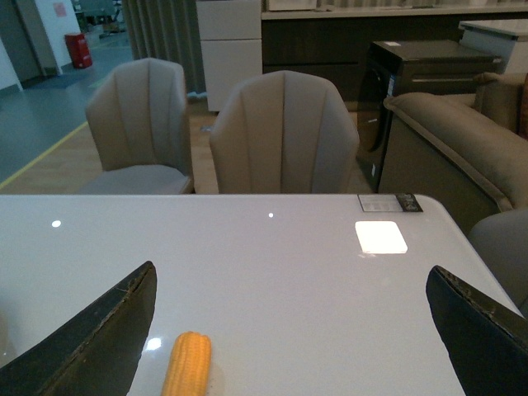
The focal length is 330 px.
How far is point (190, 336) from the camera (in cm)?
42.0
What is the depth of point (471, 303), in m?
0.08
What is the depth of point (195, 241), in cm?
68.1
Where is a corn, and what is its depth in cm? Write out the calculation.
Position in the image: (187, 362)
Endpoints: (169, 361), (210, 370)
Size in the image = √((210 - 169)² + (370 - 361)²) = 42 px
Physical size ≈ 4.9 cm
Distance = focal length × physical size / size in the image = 330 × 4.9 / 42 = 38.5 cm
